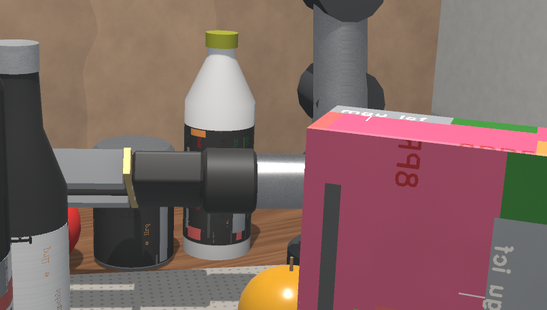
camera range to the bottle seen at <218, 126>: 75.9 cm
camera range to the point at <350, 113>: 44.1 cm
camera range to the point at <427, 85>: 135.8 cm
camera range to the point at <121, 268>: 75.5 cm
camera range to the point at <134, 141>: 77.4 cm
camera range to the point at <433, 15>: 132.7 cm
